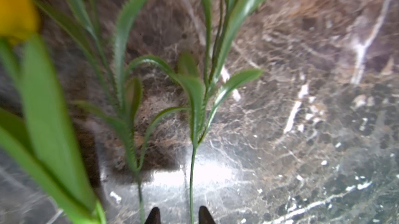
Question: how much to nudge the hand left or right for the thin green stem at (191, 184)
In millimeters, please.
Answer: It's 10 mm to the right.

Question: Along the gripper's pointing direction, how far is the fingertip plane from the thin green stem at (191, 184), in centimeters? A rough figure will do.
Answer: Roughly 3 cm.

